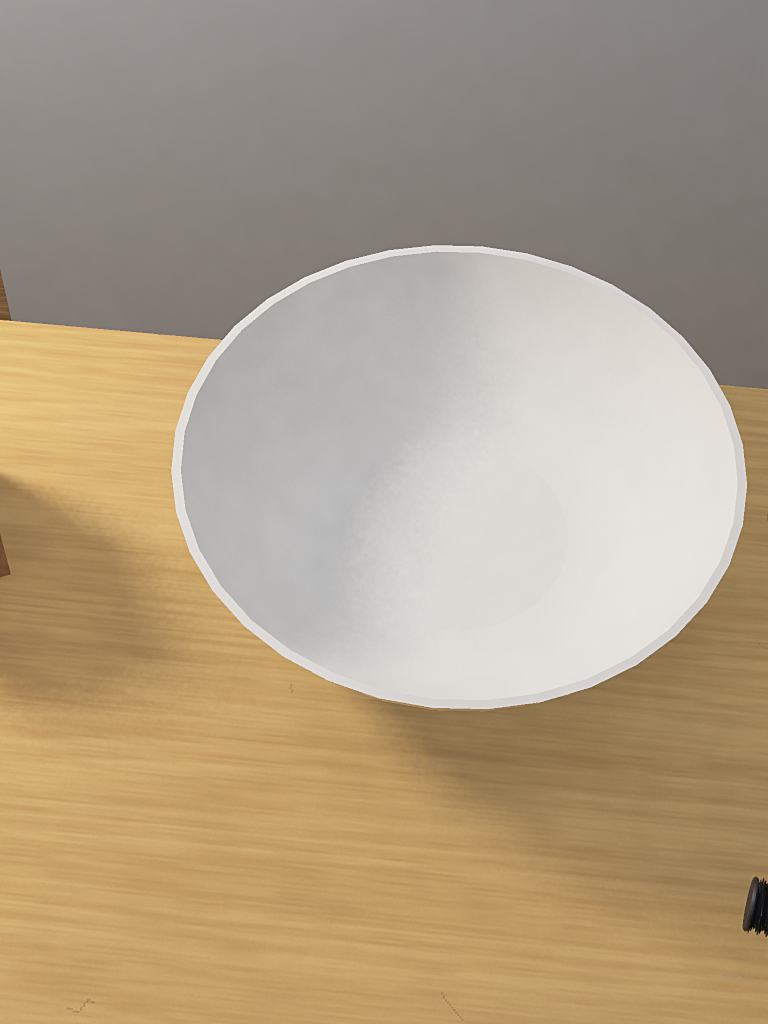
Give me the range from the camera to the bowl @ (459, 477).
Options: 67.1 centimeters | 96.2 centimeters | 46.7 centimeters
67.1 centimeters

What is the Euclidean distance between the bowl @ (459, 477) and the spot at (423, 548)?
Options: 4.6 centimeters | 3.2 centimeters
3.2 centimeters

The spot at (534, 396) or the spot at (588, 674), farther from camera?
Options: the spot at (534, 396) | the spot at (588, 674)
the spot at (534, 396)

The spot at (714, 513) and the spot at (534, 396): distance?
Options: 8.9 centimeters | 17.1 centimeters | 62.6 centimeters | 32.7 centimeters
8.9 centimeters

